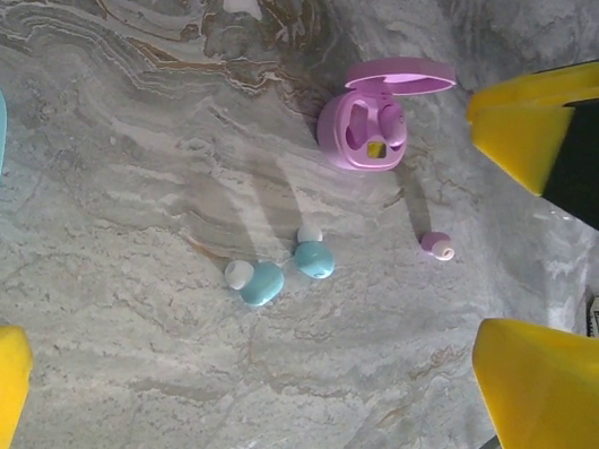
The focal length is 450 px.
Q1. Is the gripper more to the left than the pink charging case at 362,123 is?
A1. Yes

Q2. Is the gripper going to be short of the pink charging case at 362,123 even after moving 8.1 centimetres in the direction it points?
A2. Yes

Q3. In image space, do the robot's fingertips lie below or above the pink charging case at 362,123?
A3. Below

